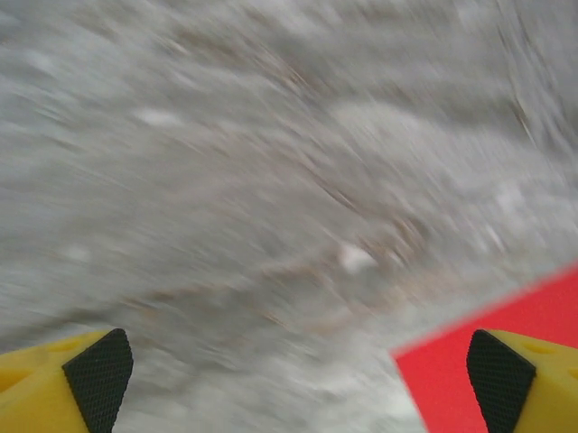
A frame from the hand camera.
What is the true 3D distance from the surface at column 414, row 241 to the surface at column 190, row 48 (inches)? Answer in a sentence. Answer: That's roughly 9.5 inches.
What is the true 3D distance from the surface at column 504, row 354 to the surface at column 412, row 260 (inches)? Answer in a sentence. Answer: That's roughly 6.6 inches.
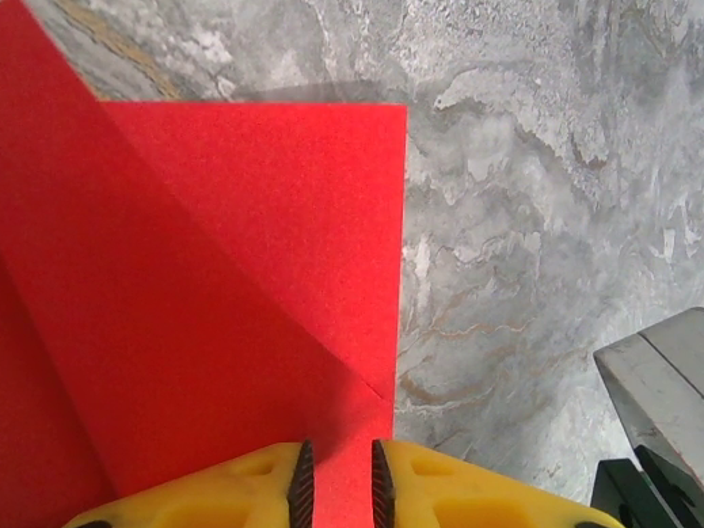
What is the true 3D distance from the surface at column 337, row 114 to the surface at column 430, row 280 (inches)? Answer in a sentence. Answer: That's roughly 2.0 inches.
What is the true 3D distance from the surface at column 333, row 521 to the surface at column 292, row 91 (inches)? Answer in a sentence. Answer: That's roughly 3.1 inches.
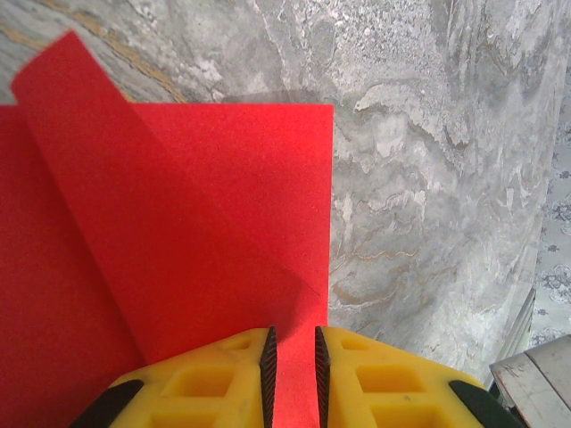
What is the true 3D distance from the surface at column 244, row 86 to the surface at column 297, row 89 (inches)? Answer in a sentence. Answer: That's roughly 0.7 inches.
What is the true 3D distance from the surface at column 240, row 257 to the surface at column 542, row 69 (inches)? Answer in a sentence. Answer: That's roughly 14.8 inches.
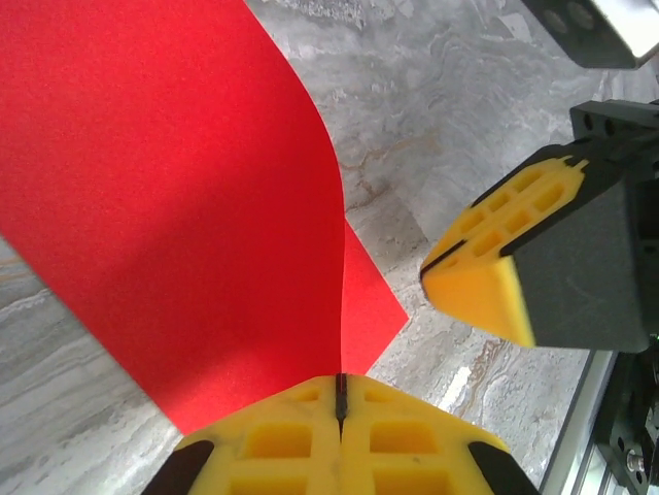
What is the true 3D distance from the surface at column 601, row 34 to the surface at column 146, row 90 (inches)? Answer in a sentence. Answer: That's roughly 5.4 inches.
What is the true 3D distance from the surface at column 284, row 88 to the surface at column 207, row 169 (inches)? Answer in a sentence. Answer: That's roughly 1.9 inches.
